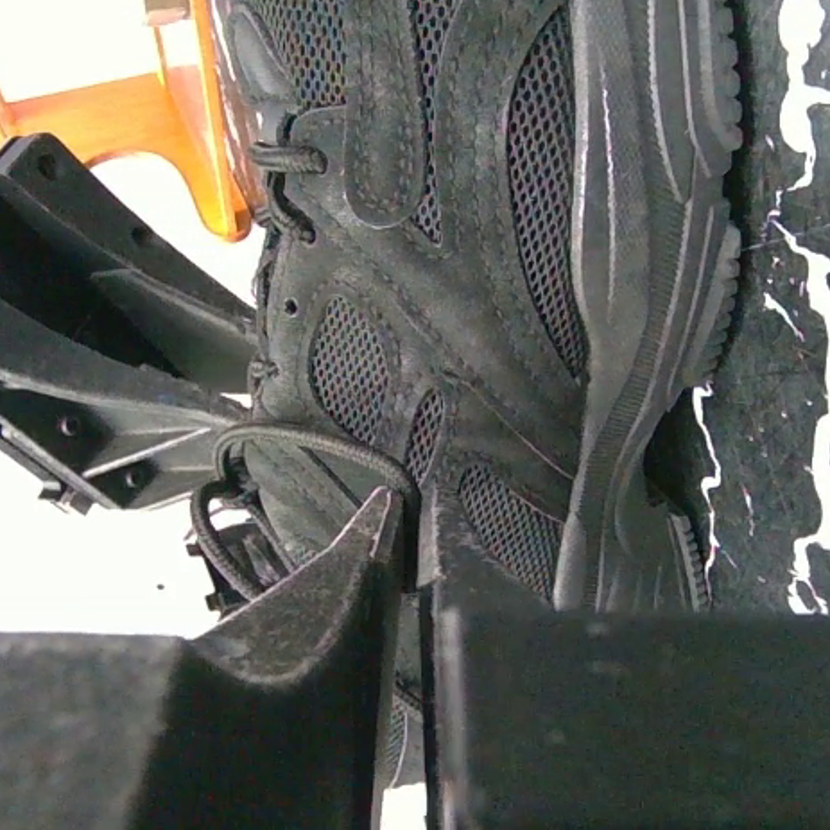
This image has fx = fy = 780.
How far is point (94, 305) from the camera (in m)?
0.24
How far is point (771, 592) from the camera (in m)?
0.18
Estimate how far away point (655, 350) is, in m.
0.16
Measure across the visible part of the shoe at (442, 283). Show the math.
Real span ≈ 10.0 cm
Opposite edges: (255, 278), (733, 292)
Span in the image = sqrt((733 - 255)^2 + (292 - 278)^2) = 478 px
